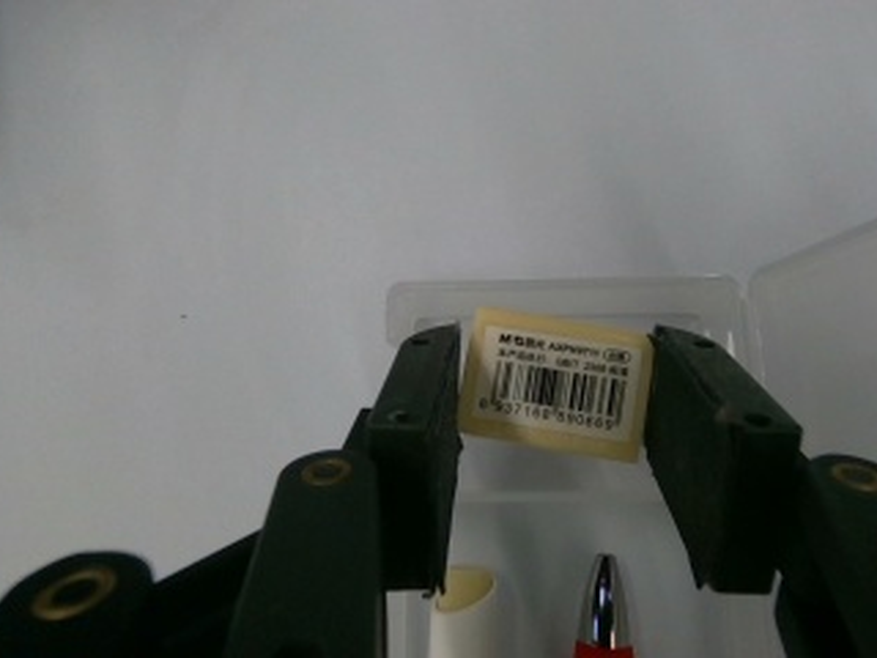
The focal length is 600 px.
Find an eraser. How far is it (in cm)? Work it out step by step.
Pixel: (552, 379)
Edge pixels: (463, 369), (644, 398)
Size in pixels = √((644 - 463)² + (398 - 369)²) = 183 px
Physical size ≈ 2.7 cm
Depth = focal length × physical size / size in pixels = 600 × 2.7 / 183 = 8.9 cm
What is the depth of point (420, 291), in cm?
14.4
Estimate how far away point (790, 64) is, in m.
0.157
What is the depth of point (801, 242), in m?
0.143
